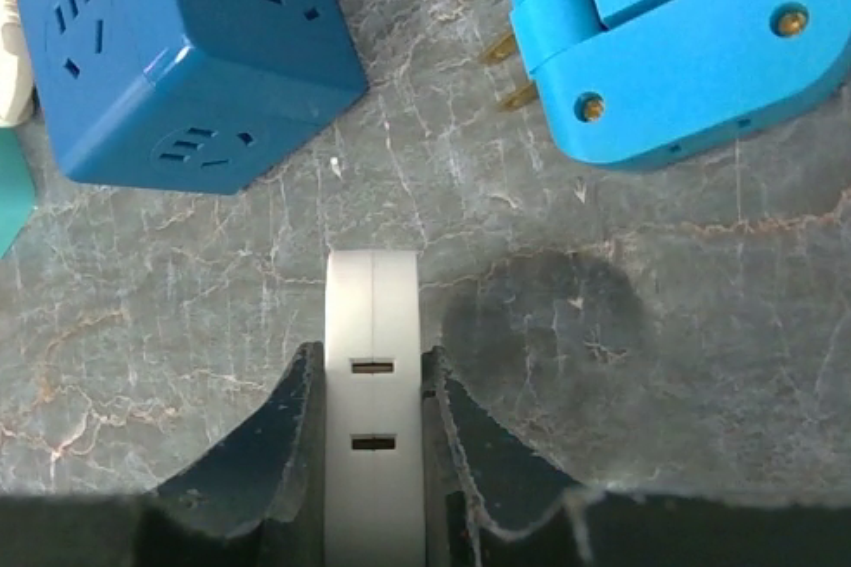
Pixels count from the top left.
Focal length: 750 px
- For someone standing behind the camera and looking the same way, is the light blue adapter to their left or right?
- right
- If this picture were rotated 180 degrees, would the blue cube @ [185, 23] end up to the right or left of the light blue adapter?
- right
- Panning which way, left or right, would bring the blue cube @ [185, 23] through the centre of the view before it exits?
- left
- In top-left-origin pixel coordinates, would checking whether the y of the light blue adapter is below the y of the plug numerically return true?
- yes
